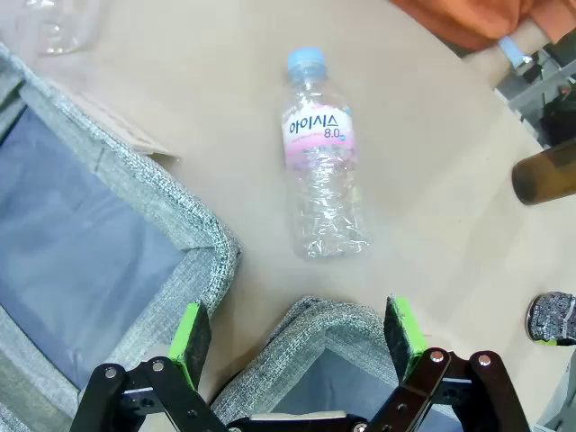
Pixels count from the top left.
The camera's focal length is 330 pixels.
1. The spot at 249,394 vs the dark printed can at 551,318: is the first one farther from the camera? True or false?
False
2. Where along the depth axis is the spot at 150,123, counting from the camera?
0.256 m
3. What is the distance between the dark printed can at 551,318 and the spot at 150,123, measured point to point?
0.441 m
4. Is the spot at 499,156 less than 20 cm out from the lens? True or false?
False
